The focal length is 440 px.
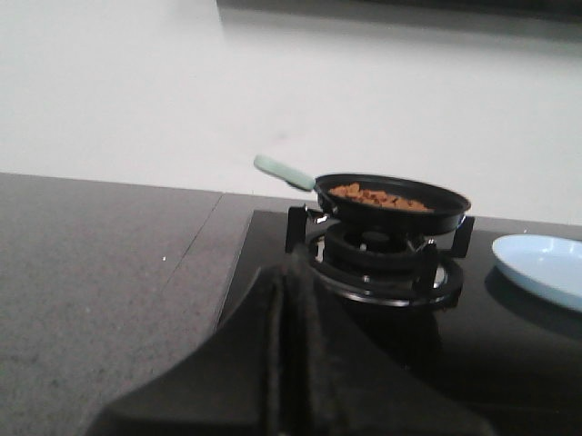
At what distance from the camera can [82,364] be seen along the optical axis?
0.305 metres

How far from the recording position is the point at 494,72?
70.7 cm

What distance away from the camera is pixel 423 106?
2.372 feet

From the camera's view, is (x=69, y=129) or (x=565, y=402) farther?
(x=69, y=129)

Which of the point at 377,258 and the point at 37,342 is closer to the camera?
the point at 37,342

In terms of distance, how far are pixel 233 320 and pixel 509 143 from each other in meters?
0.754

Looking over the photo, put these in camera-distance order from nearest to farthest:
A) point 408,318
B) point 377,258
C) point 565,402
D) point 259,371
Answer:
point 259,371 < point 565,402 < point 408,318 < point 377,258

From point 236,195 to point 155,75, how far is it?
23.1 cm

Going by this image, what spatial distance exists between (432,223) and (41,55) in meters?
0.648

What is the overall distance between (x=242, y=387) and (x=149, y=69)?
720 mm

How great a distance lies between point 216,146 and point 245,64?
140mm

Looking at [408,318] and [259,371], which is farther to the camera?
[408,318]

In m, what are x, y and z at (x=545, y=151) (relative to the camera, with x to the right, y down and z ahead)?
(0.418, -0.077, 0.742)

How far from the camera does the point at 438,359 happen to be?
34.2cm

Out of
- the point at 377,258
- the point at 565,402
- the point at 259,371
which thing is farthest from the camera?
the point at 377,258

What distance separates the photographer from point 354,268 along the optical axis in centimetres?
44.4

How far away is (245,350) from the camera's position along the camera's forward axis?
3.01 inches

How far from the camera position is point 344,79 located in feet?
2.337

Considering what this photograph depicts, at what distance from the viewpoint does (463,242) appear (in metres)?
0.519

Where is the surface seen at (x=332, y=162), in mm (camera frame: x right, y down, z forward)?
(69, -60, 751)

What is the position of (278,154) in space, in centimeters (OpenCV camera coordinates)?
(-2.2, -7.3, 74.8)

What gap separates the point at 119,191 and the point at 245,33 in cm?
32.2

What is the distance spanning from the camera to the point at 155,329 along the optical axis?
1.157ft
